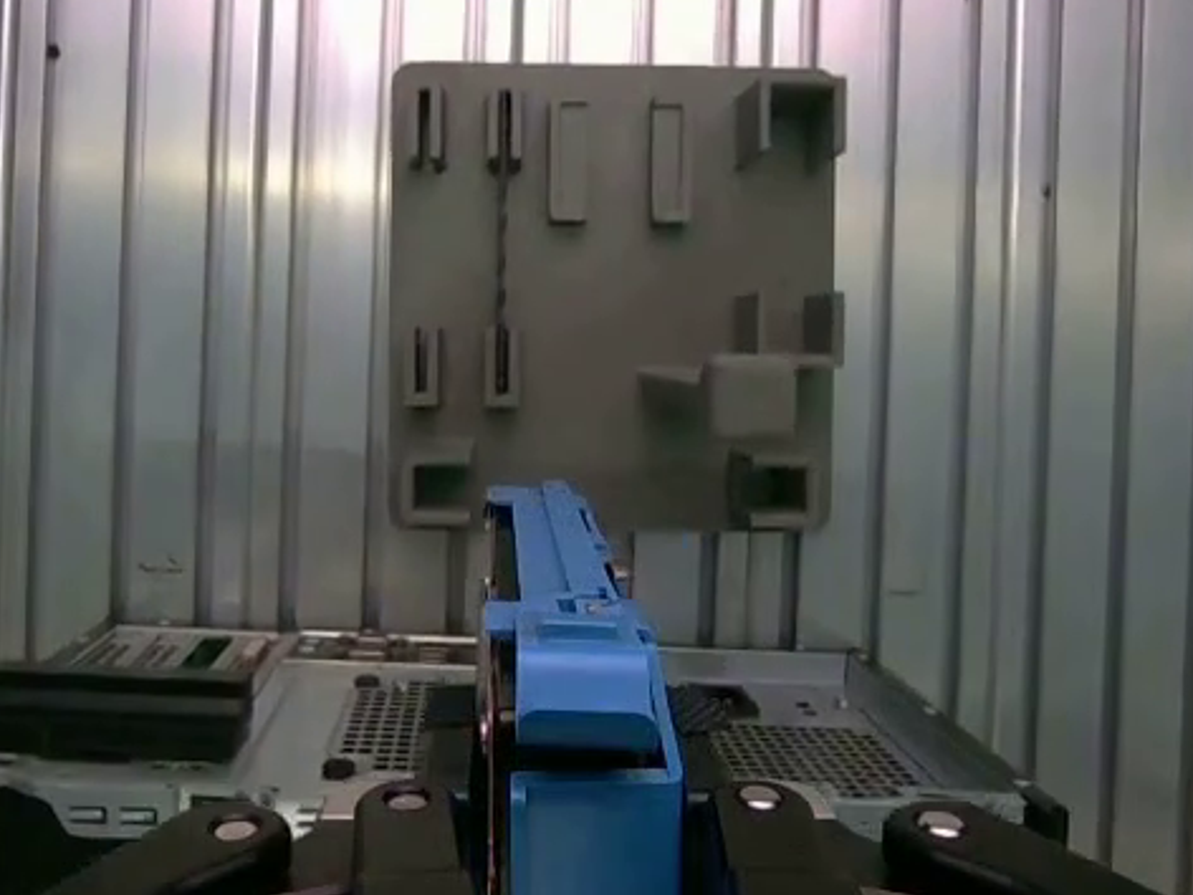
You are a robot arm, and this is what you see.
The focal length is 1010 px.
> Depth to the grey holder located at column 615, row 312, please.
approx. 18.5 in
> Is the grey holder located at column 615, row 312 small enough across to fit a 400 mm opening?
yes
